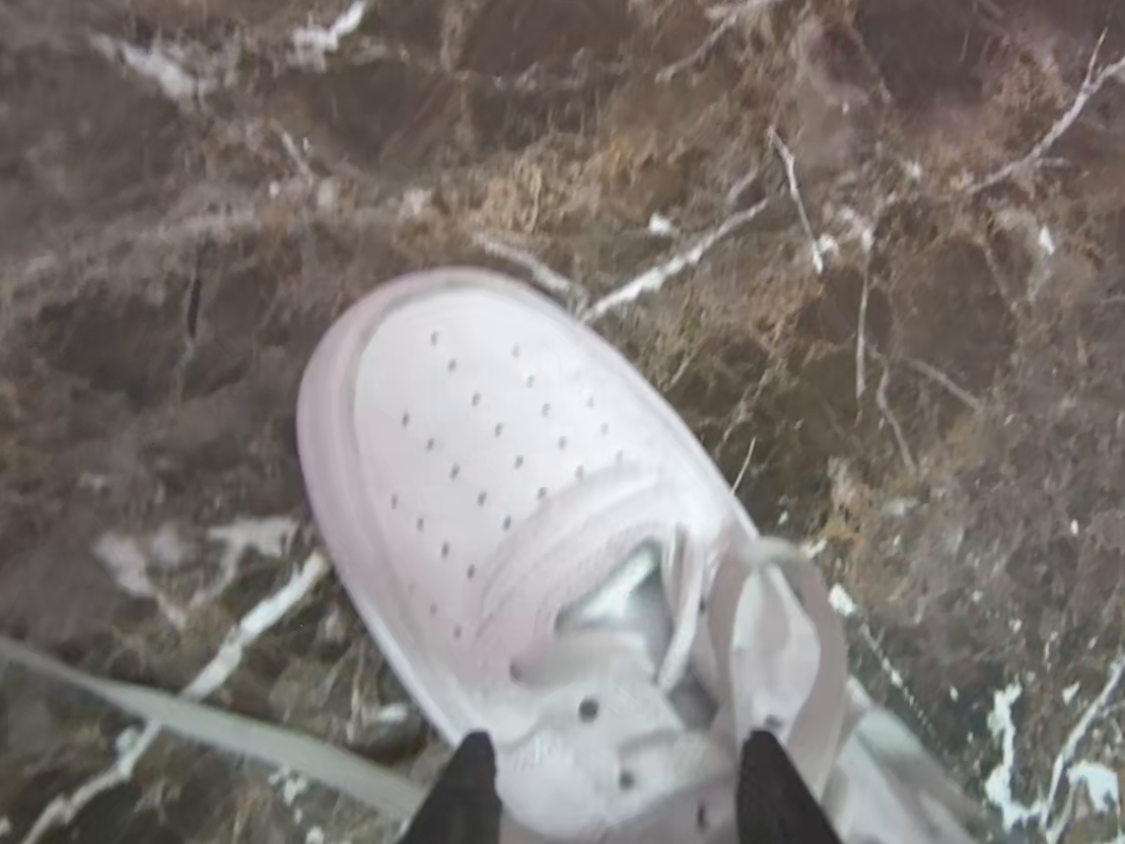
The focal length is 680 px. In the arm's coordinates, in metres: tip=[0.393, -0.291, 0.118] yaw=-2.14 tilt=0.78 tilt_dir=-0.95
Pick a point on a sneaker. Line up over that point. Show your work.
Sneaker: at (583, 607)
Spot straight below the gripper: (537, 717)
Offset right in the image ≈ 0.008 m
Offset up in the image ≈ 0.018 m
Image right, in the arm's axes = (cos(yaw), sin(yaw)) = (cos(-2.14), sin(-2.14)) = (-0.539, -0.842)
Image up, in the arm's axes = (-sin(yaw), cos(yaw)) = (0.842, -0.539)
Move = offset right × image right + offset up × image up = 0.008 × (-0.539, -0.842) + 0.018 × (0.842, -0.539) = (0.011, -0.016) m
Goal = tip + move = (0.393, -0.291) + (0.011, -0.016) = (0.404, -0.307) m
Length of the move = √(0.011² + (-0.016)²) = 0.019 m
Lined up to begin with (within 0.02 m)? 0.019 < 0.02, so yes
